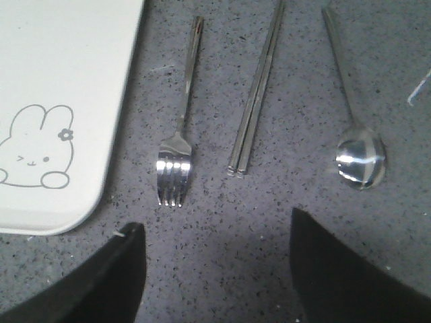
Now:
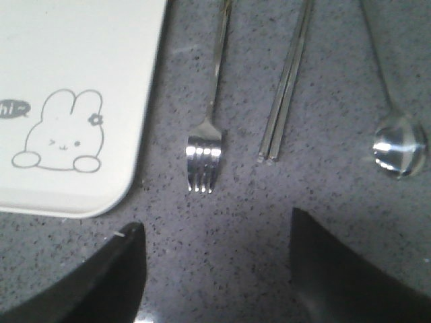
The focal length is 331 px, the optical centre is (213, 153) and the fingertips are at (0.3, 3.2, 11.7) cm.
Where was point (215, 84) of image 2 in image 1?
[186, 99]
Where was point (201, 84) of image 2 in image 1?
[172, 99]
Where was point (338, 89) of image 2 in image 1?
[304, 104]
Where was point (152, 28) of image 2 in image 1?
[125, 43]
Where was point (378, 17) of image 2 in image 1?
[342, 35]
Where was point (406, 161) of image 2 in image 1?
[368, 173]
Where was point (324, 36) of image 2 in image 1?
[291, 54]
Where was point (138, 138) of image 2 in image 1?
[108, 153]
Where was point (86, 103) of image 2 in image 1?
[57, 119]
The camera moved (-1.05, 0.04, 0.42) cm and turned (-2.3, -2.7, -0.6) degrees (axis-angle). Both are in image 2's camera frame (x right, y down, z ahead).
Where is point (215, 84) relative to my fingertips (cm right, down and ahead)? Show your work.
Same point in image 1: (186, 99)
Lens distortion: small
Without the rotation = (186, 99) rotated by (2.3, 2.7, 0.6) degrees = (202, 85)
Parallax in x = 202 - 215 = -13 px
Pixels from centre = 202 - 213 = -11 px
Depth = (focal length × move right - pixels from centre × move ahead) / parallax = (331 × (-1.05) - (-11) × 0.42) / (-13) = (-347.55 - (-4.62)) / (-13) = -342.93 / (-13) = 26.4 cm
Right of the camera = (x - centre x) × depth / focal length = (215 - 213) × 26.4 / 331 = 0.2 cm
Down from the camera = (y - centre y) × depth / focal length = (84 - 153) × 26.4 / 331 = -5.5 cm
Offset = (right, down, depth) - fingertips = (0.2, -5.5, 26.4) - (0.3, 3.2, 11.7) = (-0.1, -8.7, 14.7) cm
Between the fingers? no
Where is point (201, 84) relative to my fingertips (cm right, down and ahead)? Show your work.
Same point in image 1: (172, 99)
Lens distortion: small
Without the rotation = (172, 99) rotated by (2.3, 2.7, 0.6) degrees = (188, 85)
Parallax in x = 188 - 201 = -13 px
Pixels from centre = 188 - 213 = -25 px
Depth = (focal length × move right - pixels from centre × move ahead) / parallax = (331 × (-1.05) - (-25) × 0.42) / (-13) = (-347.55 - (-10.5)) / (-13) = -337.05 / (-13) = 25.9 cm
Right of the camera = (x - centre x) × depth / focal length = (201 - 213) × 25.9 / 331 = -0.9 cm
Down from the camera = (y - centre y) × depth / focal length = (84 - 153) × 25.9 / 331 = -5.4 cm
Offset = (right, down, depth) - fingertips = (-0.9, -5.4, 25.9) - (0.3, 3.2, 11.7) = (-1.2, -8.6, 14.2) cm
Between the fingers? no
